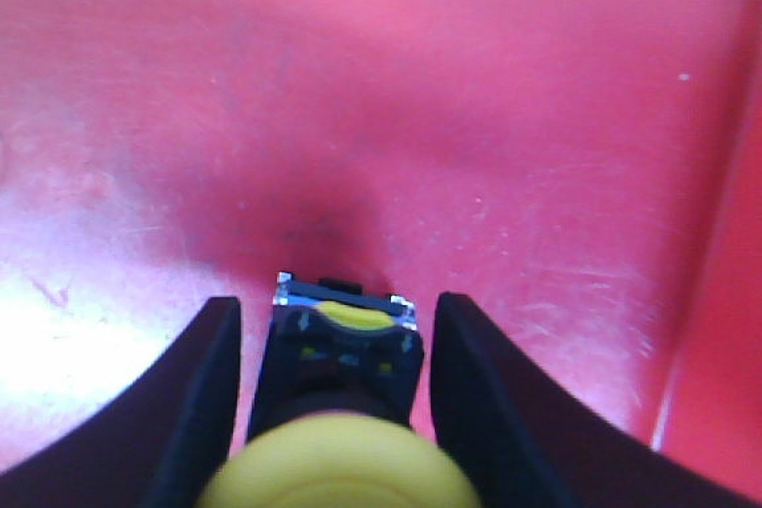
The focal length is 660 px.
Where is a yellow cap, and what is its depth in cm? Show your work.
Position in the image: (333, 467)
Endpoints: (223, 467), (457, 467)
Size in the image = 457 - 223 = 234 px
Real size ~ 2.9 cm
Depth = focal length * real size / size in the image = 660 * 2.9 / 234 = 8.2 cm
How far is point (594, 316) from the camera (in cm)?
16.1
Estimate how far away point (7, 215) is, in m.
0.153
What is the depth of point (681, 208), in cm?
16.0
